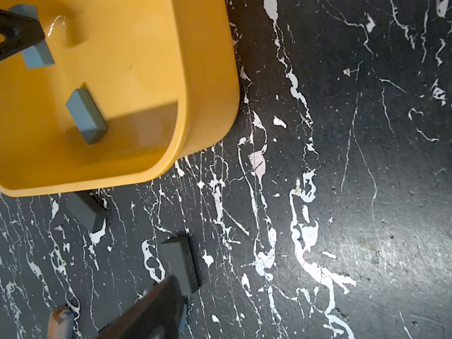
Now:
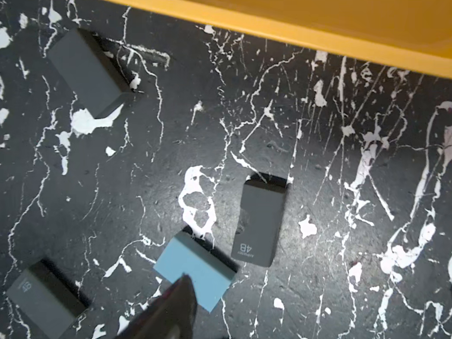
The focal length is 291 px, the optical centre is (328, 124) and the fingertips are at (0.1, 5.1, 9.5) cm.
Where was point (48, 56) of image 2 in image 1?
[69, 210]
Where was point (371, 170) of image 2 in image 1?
[222, 205]
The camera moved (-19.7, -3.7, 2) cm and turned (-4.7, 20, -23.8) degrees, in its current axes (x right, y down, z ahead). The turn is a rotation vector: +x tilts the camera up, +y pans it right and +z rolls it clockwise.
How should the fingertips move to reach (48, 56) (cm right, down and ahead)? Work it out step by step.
Match in image 1: (69, 210)
Lens distortion: small
Corrected for the turn = (69, 210) rotated by (4.7, -20, 23.8) degrees = (-226, 23)
Shift in x = -226 − 48 = -274 px
Pixels from centre = -226 − 328 = -554 px
Depth = (focal length × move right − pixels from centre × move ahead) ÷ shift = (291 × (-19.7) − (-554) × 2) ÷ (-274) = (-5732.7 − (-1108)) ÷ (-274) = -4624.7 ÷ (-274) = 16.9 cm
Right of the camera ≈ -16.3 cm
Down from the camera ≈ -3.7 cm
From the fingertips = (right, down, depth) − fingertips = (-16.3, -3.7, 16.9) − (0.1, 5.1, 9.5) = (-16.4, -8.8, 7.4) cm
Would the fingertips close on that exact spot? no
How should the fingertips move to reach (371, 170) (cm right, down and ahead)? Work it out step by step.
Match in image 1: (222, 205)
Lens distortion: small
Corrected for the turn = (222, 205) rotated by (4.7, -20, 23.8) degrees = (63, 112)
Shift in x = 63 − 371 = -308 px
Pixels from centre = 63 − 328 = -265 px
Depth = (focal length × move right − pixels from centre × move ahead) ÷ shift = (291 × (-19.7) − (-265) × 2) ÷ (-308) = (-5732.7 − (-530)) ÷ (-308) = -5202.7 ÷ (-308) = 16.9 cm
Right of the camera ≈ 2.5 cm
Down from the camera ≈ 2.5 cm
From the fingertips = (right, down, depth) − fingertips = (2.5, 2.5, 16.9) − (0.1, 5.1, 9.5) = (2.4, -2.6, 7.4) cm
Would the fingertips close on that exact spot? no
